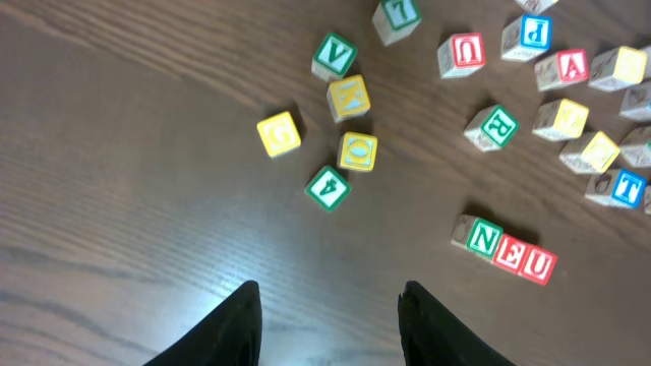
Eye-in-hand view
Camera distance of the green-faced cube at (329, 187)? Answer: 287 mm
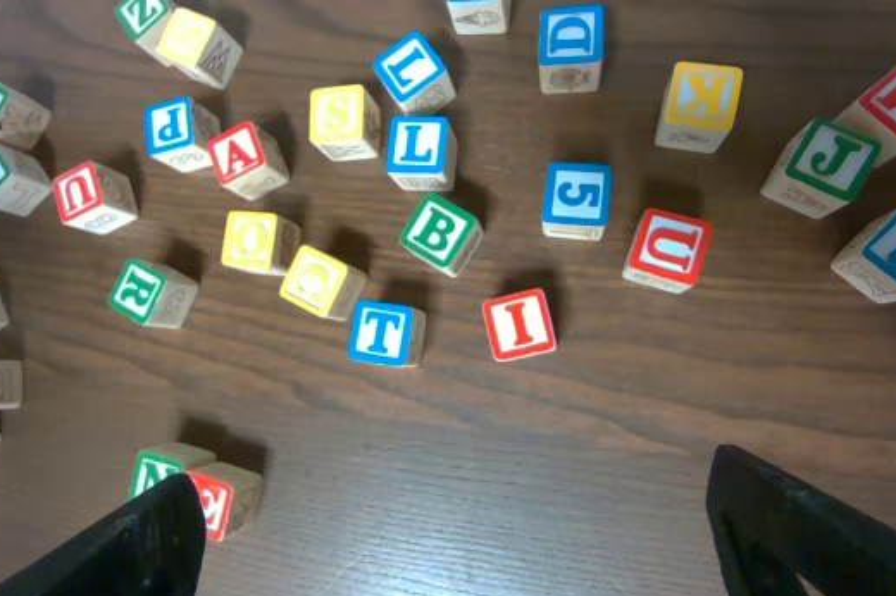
Camera distance of the green-faced cube at (440, 238)? Answer: 275 mm
